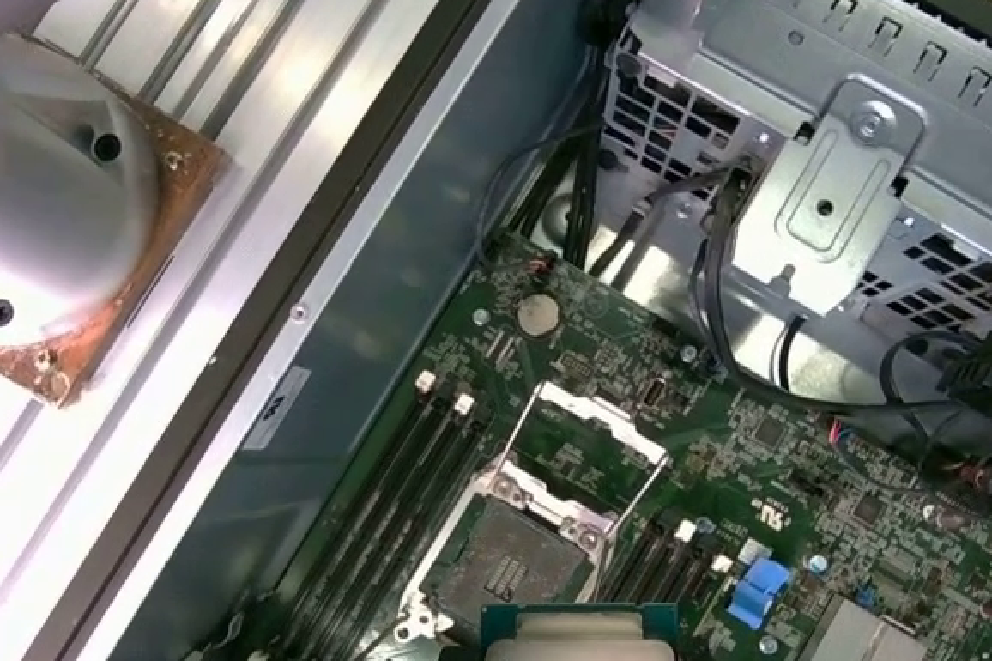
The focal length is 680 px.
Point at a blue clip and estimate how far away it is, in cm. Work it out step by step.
Location: (766, 577)
Endpoints: (741, 619), (775, 562)
Size in pixels = √((775 - 741)² + (619 - 562)²) = 66 px
Actual size ≈ 3.1 cm
Depth = focal length × actual size / size in pixels = 680 × 3.1 / 66 = 31.9 cm
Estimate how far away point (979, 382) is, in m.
0.252
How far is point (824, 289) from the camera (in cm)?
24.5
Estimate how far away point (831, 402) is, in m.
0.315
